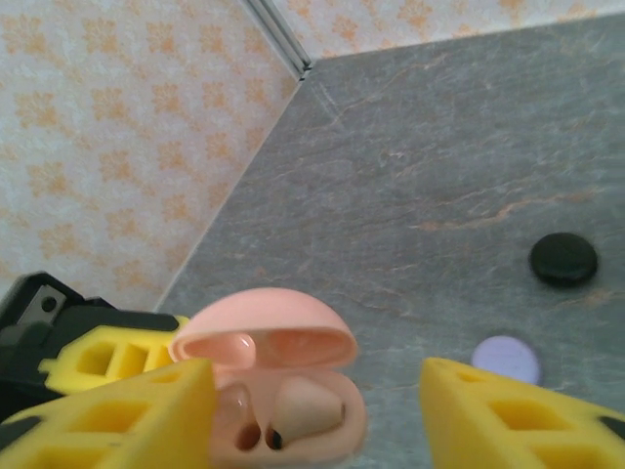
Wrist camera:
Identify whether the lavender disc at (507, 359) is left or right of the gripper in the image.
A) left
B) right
B)
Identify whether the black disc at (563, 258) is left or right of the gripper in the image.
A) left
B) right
B)
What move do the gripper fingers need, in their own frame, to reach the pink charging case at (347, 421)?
right: 0.7 cm; down: 0.8 cm; back: 0.7 cm
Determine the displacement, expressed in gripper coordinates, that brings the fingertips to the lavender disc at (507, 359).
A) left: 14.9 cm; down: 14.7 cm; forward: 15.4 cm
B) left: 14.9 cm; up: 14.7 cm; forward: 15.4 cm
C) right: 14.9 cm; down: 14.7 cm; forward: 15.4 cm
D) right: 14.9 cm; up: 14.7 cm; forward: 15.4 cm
C)
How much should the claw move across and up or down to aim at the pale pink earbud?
left: 0.2 cm; down: 0.2 cm
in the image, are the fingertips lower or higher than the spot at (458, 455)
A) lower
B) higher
B)
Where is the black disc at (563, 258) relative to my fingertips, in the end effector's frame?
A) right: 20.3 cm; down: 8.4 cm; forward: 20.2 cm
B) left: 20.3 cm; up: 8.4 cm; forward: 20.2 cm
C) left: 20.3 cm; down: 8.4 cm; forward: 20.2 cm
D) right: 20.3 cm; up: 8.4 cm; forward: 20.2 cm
A)
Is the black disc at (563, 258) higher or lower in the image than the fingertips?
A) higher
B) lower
A)
